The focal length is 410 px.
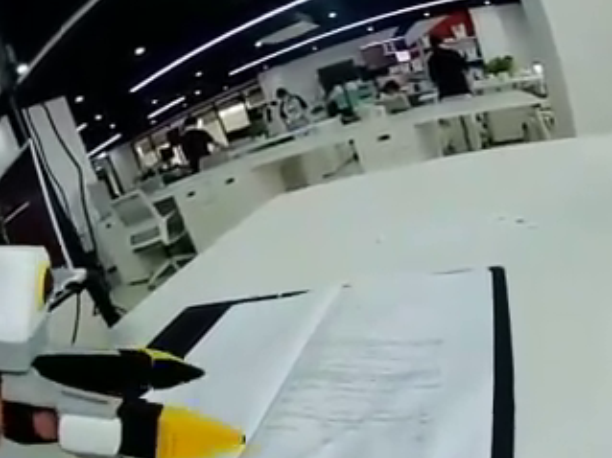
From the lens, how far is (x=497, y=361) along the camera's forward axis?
290mm

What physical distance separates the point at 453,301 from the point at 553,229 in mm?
219

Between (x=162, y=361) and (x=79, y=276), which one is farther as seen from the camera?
(x=79, y=276)

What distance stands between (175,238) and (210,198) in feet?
2.091

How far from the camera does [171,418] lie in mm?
187

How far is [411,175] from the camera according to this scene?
3.279ft

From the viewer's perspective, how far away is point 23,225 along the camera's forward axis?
2.128ft

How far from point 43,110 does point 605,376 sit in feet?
17.302

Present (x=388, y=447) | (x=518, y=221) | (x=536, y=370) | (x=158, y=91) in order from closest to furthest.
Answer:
(x=388, y=447), (x=536, y=370), (x=518, y=221), (x=158, y=91)

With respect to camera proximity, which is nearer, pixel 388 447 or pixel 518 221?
pixel 388 447

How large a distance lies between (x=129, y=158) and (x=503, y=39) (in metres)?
6.411

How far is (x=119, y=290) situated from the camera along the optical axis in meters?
3.688

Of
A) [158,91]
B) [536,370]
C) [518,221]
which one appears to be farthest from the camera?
[158,91]

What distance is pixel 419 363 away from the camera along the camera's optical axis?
0.315 m

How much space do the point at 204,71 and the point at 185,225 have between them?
3.641m

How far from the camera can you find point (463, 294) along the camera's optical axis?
39.8 centimetres

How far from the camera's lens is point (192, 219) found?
305.7 centimetres

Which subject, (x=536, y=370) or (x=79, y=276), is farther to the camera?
(x=79, y=276)

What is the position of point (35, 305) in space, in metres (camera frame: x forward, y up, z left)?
(0.177, -0.035, 0.143)

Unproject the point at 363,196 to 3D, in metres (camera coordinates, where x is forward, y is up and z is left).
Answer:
(0.946, 0.078, -0.134)

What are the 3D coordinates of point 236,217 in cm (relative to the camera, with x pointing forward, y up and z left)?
(291.2, 8.9, 49.6)

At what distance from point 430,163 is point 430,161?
0.069 ft

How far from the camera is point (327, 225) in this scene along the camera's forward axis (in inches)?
32.41
